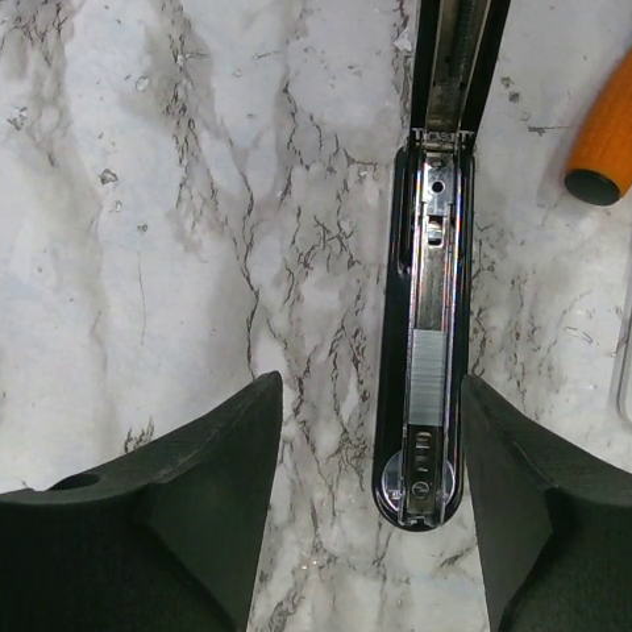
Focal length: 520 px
How far does the arm still need to advance before the fingertips are even with the orange-handled screwdriver at pixel 631,111?
9.6 cm

Am I to the right of the orange-handled screwdriver at pixel 631,111, meaning I should slide left?
no

